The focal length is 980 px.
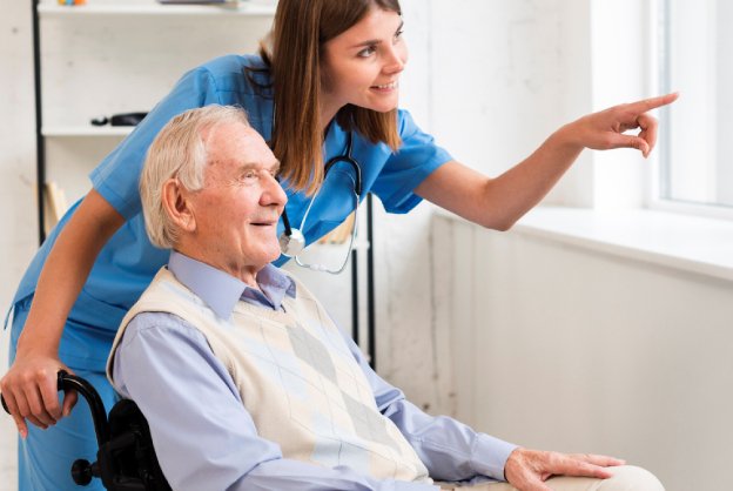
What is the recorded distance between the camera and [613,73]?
117 inches

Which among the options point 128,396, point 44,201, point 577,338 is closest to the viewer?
point 128,396

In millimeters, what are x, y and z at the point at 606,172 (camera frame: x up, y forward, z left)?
(223, 2988, -729)

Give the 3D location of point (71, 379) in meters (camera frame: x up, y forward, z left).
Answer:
(-0.18, 1.29, 0.39)

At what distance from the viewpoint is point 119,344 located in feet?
4.02

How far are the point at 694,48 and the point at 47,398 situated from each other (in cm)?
213

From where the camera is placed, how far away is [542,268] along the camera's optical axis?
246 centimetres

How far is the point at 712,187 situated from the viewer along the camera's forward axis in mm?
2676

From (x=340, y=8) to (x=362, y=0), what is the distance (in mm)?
36

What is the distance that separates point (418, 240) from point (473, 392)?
1.88 feet

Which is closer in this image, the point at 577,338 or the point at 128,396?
the point at 128,396

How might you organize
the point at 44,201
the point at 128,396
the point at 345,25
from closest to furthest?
1. the point at 128,396
2. the point at 345,25
3. the point at 44,201

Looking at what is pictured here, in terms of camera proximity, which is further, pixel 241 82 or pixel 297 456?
pixel 241 82

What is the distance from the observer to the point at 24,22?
10.6 ft

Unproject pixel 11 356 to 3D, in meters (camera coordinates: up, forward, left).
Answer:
(-0.18, 1.64, 0.59)

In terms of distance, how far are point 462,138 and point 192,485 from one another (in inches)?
94.2

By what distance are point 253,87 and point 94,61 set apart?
1888 millimetres

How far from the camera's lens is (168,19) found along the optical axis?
326 centimetres

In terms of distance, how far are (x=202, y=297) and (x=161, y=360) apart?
0.44ft

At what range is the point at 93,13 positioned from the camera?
3025mm

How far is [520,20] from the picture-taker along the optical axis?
10.9ft

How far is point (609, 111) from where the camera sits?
154 cm

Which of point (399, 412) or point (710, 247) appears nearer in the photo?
point (399, 412)
